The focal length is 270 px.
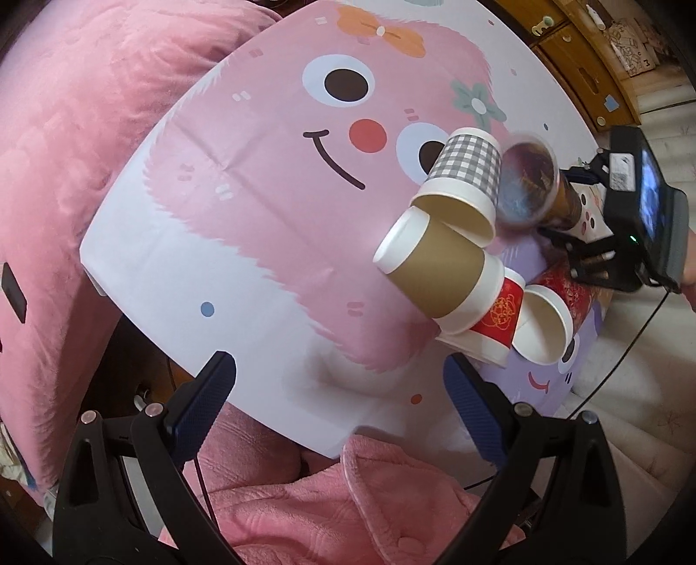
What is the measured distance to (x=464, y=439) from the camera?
0.292 meters

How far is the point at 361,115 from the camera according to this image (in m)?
0.228

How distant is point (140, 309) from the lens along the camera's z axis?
8.19 inches

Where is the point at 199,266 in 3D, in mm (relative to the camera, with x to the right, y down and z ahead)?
(-127, -9, 216)

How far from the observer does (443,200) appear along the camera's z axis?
7.22 inches

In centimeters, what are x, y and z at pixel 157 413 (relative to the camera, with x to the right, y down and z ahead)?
(-6.0, 4.5, 6.3)

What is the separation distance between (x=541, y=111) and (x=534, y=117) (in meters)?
0.037

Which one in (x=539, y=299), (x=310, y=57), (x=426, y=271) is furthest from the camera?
(x=539, y=299)

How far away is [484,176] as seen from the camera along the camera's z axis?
0.590 feet

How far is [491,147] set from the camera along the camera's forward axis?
0.625ft

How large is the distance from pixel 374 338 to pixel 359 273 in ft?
0.214

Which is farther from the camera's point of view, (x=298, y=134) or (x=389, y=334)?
(x=389, y=334)

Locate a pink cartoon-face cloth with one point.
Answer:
(270, 183)

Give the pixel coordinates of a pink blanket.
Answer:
(65,152)

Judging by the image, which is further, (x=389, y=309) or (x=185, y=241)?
(x=389, y=309)

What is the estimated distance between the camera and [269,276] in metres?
0.229

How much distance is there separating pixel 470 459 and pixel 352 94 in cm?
50.6

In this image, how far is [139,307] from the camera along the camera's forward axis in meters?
0.208

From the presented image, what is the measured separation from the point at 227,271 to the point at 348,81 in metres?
0.224
